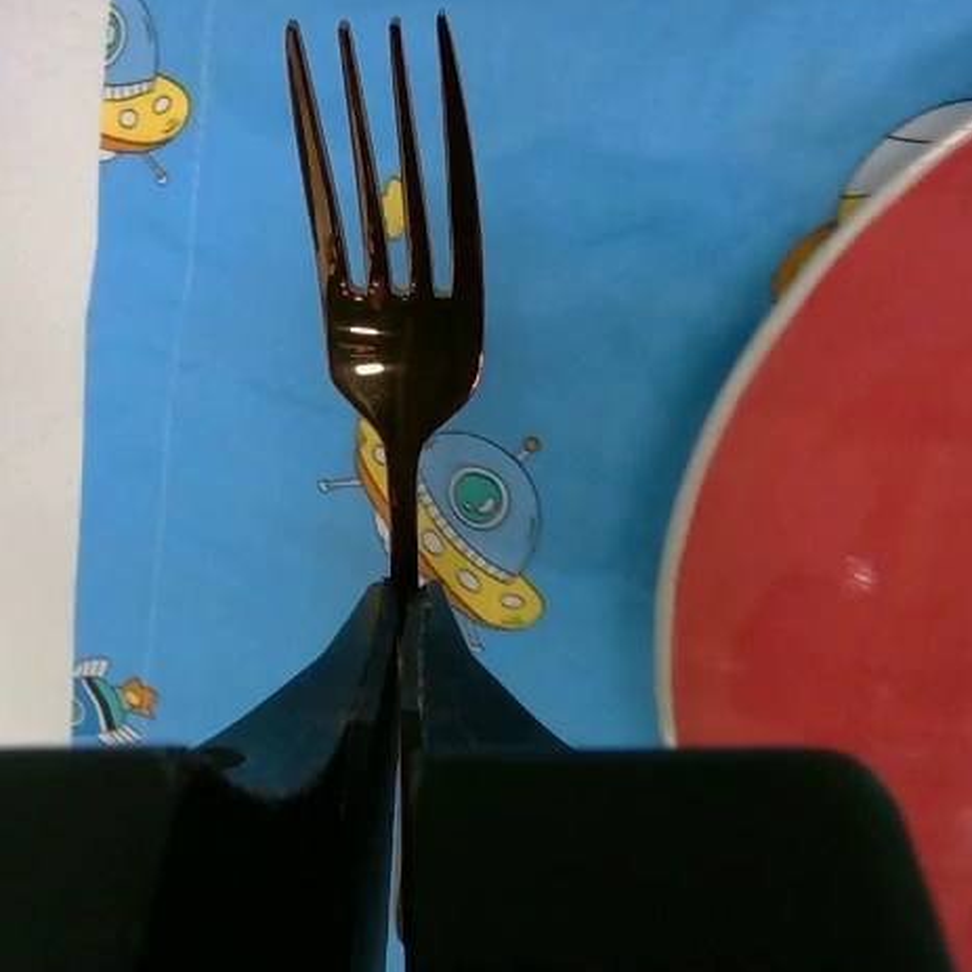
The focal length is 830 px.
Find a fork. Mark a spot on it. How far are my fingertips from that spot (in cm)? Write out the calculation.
Where the fingertips would meet: pixel (409, 598), depth ≈ 14.9 cm
Fork: pixel (404, 343), depth ≈ 12.4 cm
Ahead = object depth - fingertip depth = 12.4 - 14.9 = -2.5 cm
Right of the fingertips ≈ 0.0 cm
Down from the fingertips ≈ -4.1 cm
Distance = √(ahead² + right² + down²) = √((-2.5)² + 0.0² + (-4.1)²) = 4.8 cm
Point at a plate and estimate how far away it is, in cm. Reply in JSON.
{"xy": [884, 578], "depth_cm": 13.9}
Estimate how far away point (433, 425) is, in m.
0.128
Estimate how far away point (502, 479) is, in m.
0.174
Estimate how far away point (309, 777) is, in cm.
6.3
